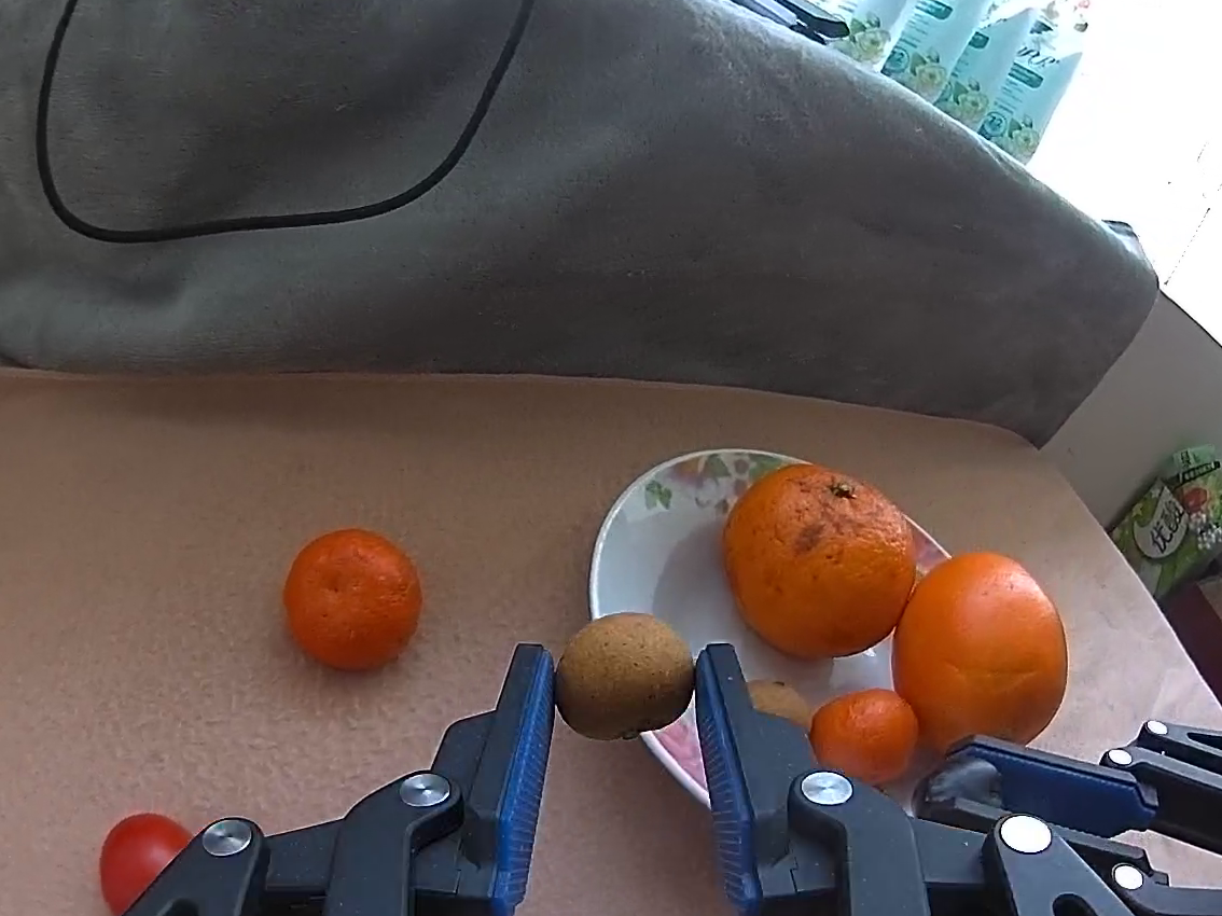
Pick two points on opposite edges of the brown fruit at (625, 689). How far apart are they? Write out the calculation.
True size: about 2.4 cm
Opposite edges: (625, 613), (625, 739)
Apparent size = 739 - 613 = 126 px
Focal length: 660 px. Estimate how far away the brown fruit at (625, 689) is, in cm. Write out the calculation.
Depth = focal length * true size / apparent size = 660 * 2.4 / 126 = 12.6 cm
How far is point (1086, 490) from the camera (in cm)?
61.0
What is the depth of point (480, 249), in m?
0.220
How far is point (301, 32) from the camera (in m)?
0.152
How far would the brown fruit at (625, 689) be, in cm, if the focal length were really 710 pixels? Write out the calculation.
Depth = focal length * true size / apparent size = 710 * 2.4 / 126 = 13.5 cm
